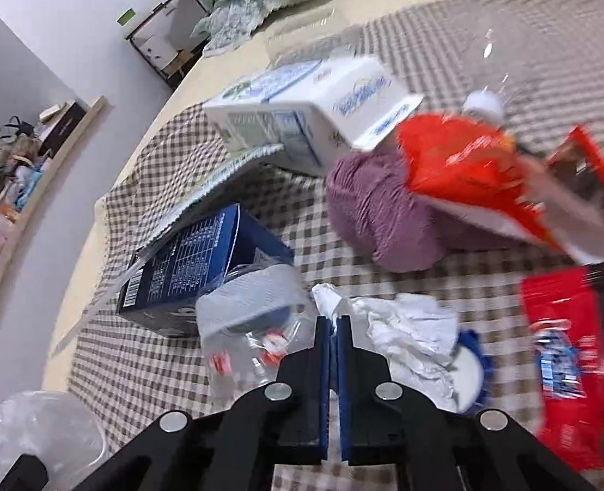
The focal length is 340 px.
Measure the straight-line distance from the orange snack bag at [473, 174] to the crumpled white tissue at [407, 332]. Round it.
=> roughly 8 cm
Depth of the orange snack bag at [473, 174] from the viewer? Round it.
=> About 13 cm.
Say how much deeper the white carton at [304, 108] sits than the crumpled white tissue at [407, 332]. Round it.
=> Approximately 8 cm.
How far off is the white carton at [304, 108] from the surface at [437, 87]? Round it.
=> Approximately 14 cm.
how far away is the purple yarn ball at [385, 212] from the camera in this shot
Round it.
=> I'd estimate 16 cm.
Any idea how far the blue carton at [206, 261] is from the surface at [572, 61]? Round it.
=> My estimate is 33 cm.
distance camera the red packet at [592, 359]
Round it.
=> 9 cm or so.
